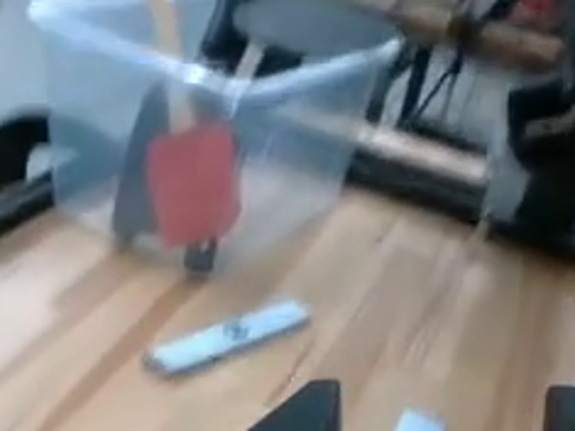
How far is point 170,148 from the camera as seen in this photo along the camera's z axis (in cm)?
53.7

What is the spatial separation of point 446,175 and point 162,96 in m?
0.377

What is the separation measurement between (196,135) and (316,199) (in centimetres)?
18.9

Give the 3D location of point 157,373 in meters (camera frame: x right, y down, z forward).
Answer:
(-0.075, 0.093, 0.469)

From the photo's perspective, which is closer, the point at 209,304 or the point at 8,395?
the point at 8,395

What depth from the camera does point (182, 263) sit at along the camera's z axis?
57.3cm

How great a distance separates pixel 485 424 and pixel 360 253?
21.5 cm

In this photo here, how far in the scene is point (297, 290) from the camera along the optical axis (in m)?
0.582

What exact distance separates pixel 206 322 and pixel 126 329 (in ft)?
0.173

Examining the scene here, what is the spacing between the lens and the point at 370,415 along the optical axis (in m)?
0.464

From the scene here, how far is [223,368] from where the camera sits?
1.582 ft

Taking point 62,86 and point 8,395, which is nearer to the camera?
point 8,395

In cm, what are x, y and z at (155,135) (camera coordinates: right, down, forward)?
(-8.4, -5.1, 53.9)

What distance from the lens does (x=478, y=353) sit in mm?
543

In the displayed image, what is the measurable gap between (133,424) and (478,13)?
5.002ft

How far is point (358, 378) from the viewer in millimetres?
496

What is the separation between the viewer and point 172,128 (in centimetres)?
52.9

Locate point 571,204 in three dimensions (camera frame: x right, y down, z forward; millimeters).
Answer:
(258, -10, 702)

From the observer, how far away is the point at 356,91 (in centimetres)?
65.3

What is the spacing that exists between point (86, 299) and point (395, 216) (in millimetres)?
311
